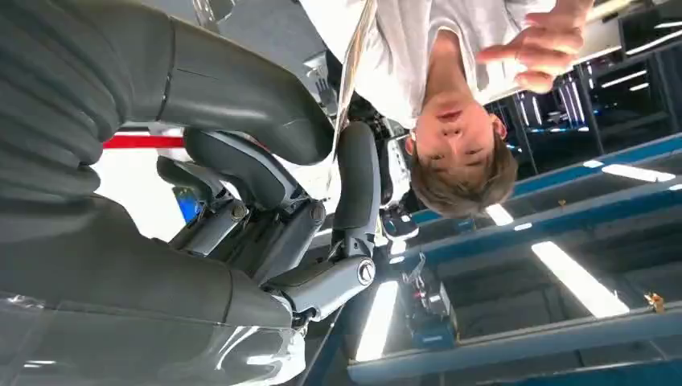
depth from camera for the spot at x=605, y=17
(A) 154 cm
(B) 352 cm
(C) 233 cm
Answer: (C) 233 cm
closest to cam between the spot at x=510, y=342 and the spot at x=270, y=32?
(A) the spot at x=510, y=342
(B) the spot at x=270, y=32
Answer: (A) the spot at x=510, y=342
how far between the spot at x=411, y=355 and the spot at x=270, y=32
(A) 251 cm
(B) 150 cm
(C) 420 cm
(D) 701 cm
Answer: (A) 251 cm
Estimate the camera's range to the spot at x=273, y=22.
(A) 475 cm
(B) 249 cm
Answer: (B) 249 cm
please estimate depth for the spot at x=411, y=355
(A) 46 cm
(B) 78 cm
(C) 228 cm
(D) 133 cm
Answer: (C) 228 cm
I'd like the distance from the camera to the spot at x=299, y=40.
(A) 897 cm
(B) 507 cm
(C) 287 cm
Answer: (C) 287 cm
Give the depth of the spot at x=361, y=367 relative to the camera.
(A) 515 cm
(B) 1091 cm
(C) 243 cm
(D) 115 cm
Answer: (C) 243 cm
